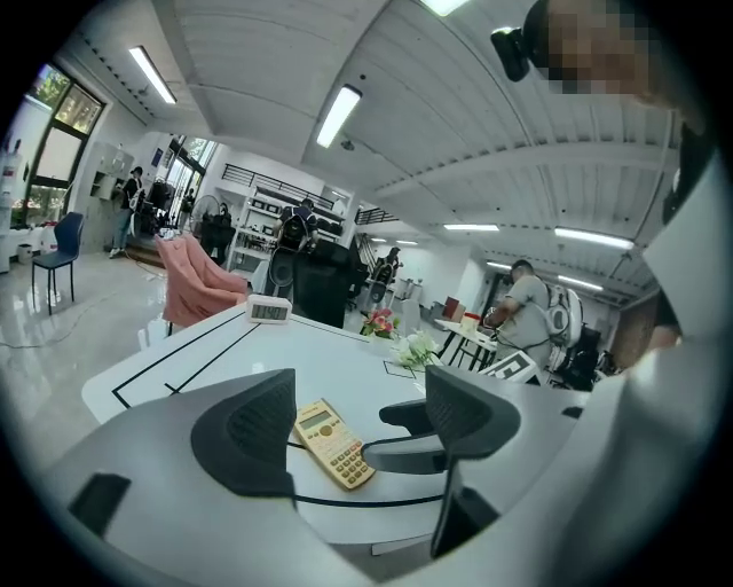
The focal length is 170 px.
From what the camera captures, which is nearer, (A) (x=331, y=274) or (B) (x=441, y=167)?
(A) (x=331, y=274)

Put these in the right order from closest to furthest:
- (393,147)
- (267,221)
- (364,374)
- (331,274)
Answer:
(364,374), (331,274), (393,147), (267,221)

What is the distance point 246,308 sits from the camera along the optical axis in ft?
1.49

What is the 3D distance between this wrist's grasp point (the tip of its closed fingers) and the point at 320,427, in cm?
20.6

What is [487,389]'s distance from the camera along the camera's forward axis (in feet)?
0.17

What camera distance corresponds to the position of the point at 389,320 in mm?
524

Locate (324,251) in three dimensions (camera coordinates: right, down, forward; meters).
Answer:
(-0.277, -0.261, 1.190)

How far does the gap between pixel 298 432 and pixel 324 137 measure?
2745mm

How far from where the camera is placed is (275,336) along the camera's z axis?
445 millimetres

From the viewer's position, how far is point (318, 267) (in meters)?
1.18

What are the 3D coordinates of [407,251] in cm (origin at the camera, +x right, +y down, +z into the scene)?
(133.2, -113.6, 515.3)

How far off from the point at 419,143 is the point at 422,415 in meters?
2.85

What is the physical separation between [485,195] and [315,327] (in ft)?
11.22

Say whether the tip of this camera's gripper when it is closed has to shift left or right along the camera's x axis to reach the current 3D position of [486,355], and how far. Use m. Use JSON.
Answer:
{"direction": "right", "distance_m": 1.348}

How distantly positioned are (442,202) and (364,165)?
175.7 cm

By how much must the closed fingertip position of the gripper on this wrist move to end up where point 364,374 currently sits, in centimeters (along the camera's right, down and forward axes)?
(-0.5, 17.1, 31.3)

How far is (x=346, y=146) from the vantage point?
1964 millimetres

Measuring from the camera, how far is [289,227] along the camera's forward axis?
72.30 inches

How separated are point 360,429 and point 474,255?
5281 millimetres

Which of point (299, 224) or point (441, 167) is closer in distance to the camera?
point (299, 224)

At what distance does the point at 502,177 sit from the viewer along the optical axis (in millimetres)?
1813

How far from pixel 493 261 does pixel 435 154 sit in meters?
3.73

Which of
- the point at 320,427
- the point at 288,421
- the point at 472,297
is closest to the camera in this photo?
the point at 288,421

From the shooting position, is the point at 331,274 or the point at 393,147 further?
the point at 393,147

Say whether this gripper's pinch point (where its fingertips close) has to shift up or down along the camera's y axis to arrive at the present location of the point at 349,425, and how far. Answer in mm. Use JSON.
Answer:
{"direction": "down", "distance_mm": 185}

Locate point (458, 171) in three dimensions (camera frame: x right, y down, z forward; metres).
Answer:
(1.380, -1.706, 2.042)

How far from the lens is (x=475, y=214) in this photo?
10.431ft
